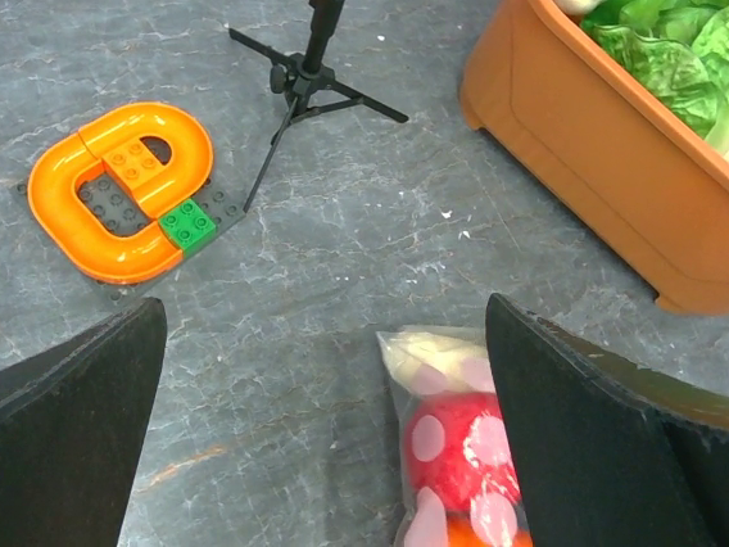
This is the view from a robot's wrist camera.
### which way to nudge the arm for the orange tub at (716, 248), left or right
right

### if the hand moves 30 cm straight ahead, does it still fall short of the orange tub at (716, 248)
no

